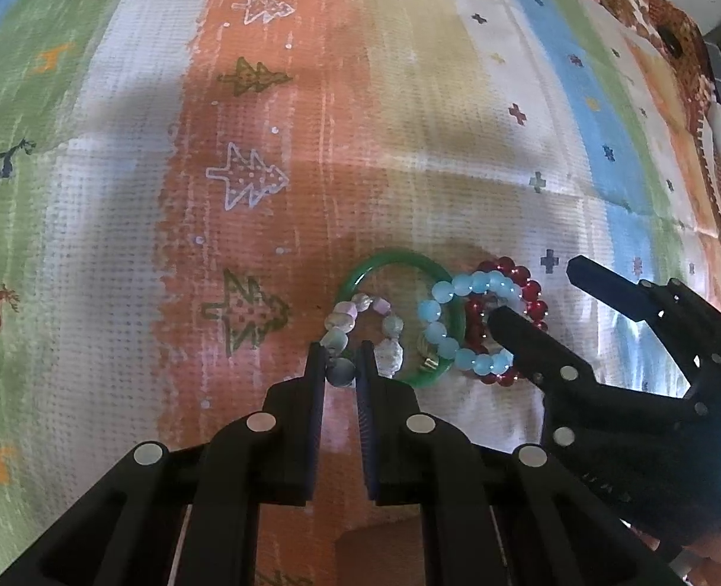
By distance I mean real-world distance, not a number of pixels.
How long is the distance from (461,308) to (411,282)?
31 millimetres

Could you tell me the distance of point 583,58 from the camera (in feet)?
1.031

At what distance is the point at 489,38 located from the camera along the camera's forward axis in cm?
24.7

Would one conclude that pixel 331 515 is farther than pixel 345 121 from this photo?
No

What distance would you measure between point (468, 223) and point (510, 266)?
37 millimetres

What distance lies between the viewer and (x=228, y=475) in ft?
0.203

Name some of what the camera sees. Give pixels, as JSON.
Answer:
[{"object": "smooth solid green bangle", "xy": [396, 261]}]

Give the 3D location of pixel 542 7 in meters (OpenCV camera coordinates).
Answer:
(0.239, -0.351, 0.310)

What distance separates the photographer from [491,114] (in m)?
0.227

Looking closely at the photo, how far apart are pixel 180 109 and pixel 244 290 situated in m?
0.104

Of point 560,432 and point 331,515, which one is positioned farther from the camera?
point 331,515

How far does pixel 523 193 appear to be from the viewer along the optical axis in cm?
22.3

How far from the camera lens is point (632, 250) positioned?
269 mm

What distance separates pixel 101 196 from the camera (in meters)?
0.139

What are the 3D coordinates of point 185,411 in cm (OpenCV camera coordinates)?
(-7.5, 5.3, 14.0)

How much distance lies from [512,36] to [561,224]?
0.640 ft

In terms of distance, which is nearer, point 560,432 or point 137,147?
point 560,432

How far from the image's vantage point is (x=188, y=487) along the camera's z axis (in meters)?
0.064
